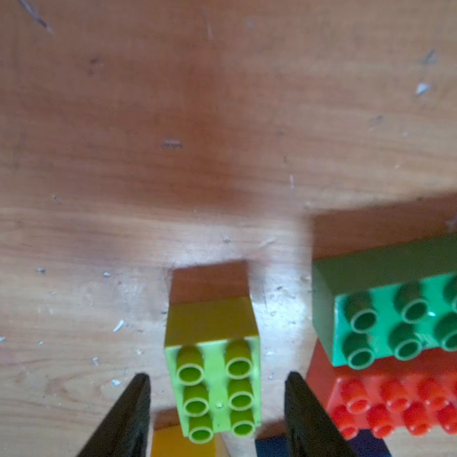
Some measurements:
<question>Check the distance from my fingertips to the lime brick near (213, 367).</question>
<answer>About 0.8 cm.</answer>
